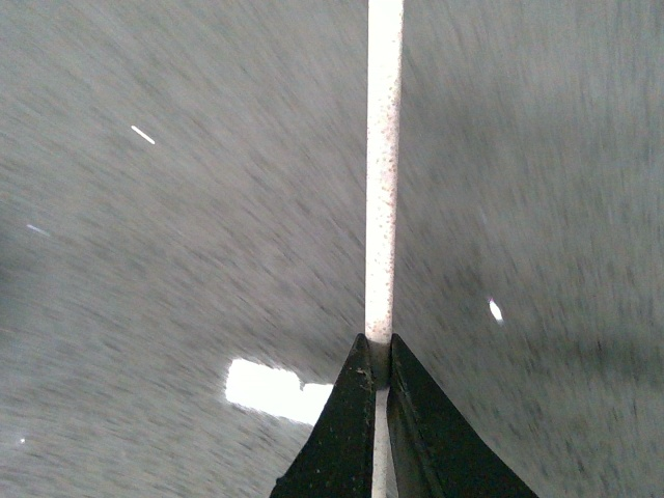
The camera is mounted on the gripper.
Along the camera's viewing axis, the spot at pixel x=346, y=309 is 7 inches out.
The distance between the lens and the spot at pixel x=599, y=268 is 6 inches.
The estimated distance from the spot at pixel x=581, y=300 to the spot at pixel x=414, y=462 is 5 inches.
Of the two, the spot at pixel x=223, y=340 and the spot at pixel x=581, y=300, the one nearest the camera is the spot at pixel x=581, y=300.
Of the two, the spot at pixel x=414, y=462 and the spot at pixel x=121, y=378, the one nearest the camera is the spot at pixel x=414, y=462.
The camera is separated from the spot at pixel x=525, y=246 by 7 inches.
